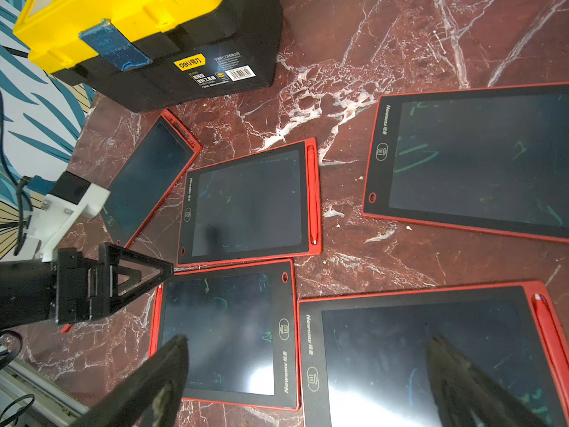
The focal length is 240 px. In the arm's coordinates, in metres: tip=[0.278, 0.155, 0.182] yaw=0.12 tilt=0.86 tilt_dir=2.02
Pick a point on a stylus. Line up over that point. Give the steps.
Stylus: at (547, 325)
Spot straight below the gripper: (365, 319)
Gap right in the picture ≈ 0.143 m
Gap up in the picture ≈ 0.001 m
Picture right, in the arm's axes = (cos(yaw), sin(yaw)) = (cos(0.12), sin(0.12)) = (0.993, 0.120)
Picture up, in the arm's axes = (-sin(yaw), cos(yaw)) = (-0.120, 0.993)
Move = gap right · picture right + gap up · picture up = 0.143 · (0.993, 0.120) + 0.001 · (-0.120, 0.993) = (0.142, 0.018) m
New position = tip + move = (0.278, 0.155) + (0.142, 0.018) = (0.420, 0.173) m
Distance to move = √(0.142² + 0.018²) = 0.143 m
Lined up before moving (within 0.02 m)? 0.143 ≥ 0.02, so no
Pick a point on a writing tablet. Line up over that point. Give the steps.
Writing tablet: at (521, 161)
Spot straight below the gripper: (365, 319)
Gap right in the picture ≈ 0.155 m
Gap up in the picture ≈ 0.133 m
Picture right, in the arm's axes = (cos(yaw), sin(yaw)) = (cos(0.12), sin(0.12)) = (0.993, 0.120)
Picture up, in the arm's axes = (-sin(yaw), cos(yaw)) = (-0.120, 0.993)
Move = gap right · picture right + gap up · picture up = 0.155 · (0.993, 0.120) + 0.133 · (-0.120, 0.993) = (0.138, 0.151) m
New position = tip + move = (0.278, 0.155) + (0.138, 0.151) = (0.416, 0.306) m
Distance to move = √(0.138² + 0.151²) = 0.205 m
Lined up before moving (within 0.02 m)? 0.205 ≥ 0.02, so no
